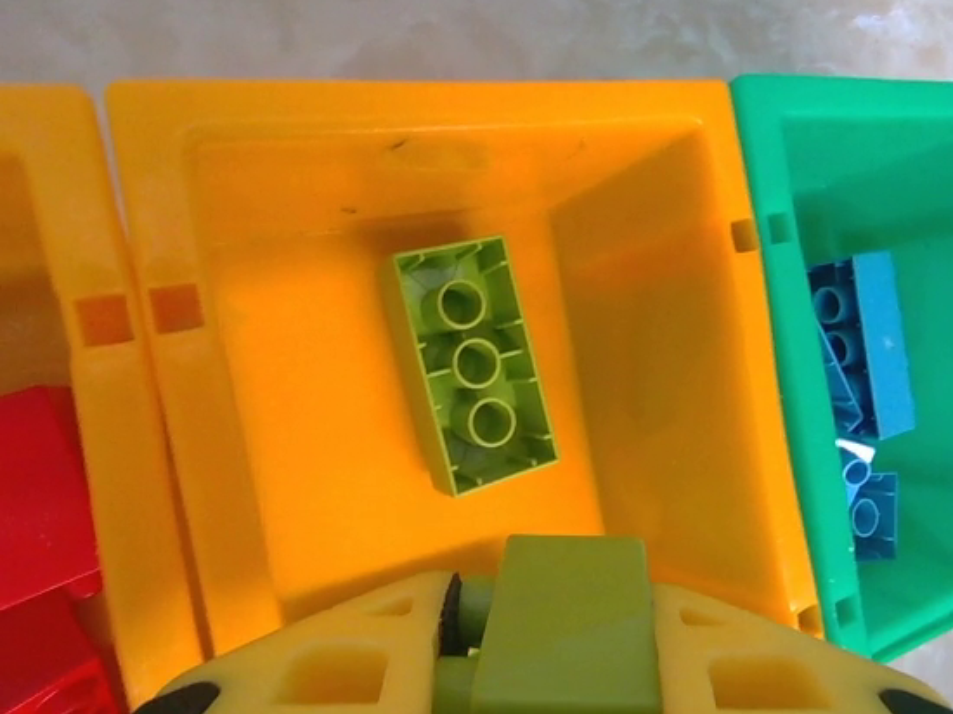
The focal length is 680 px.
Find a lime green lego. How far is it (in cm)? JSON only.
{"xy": [487, 428], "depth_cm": 18.4}
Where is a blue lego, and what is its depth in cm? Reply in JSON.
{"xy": [856, 307], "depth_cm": 23.4}
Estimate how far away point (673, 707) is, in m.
0.061
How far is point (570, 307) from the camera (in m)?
0.212
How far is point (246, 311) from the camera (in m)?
0.175
